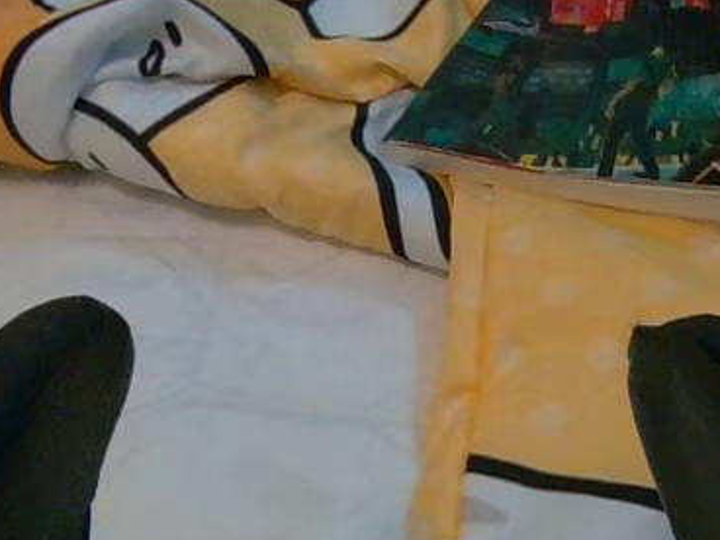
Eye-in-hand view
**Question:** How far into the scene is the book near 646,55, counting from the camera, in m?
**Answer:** 0.311

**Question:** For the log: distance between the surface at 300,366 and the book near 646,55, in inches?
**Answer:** 6.9

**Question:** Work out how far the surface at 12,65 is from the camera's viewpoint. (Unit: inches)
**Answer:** 13.2

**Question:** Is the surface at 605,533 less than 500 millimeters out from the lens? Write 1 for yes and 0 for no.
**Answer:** 1

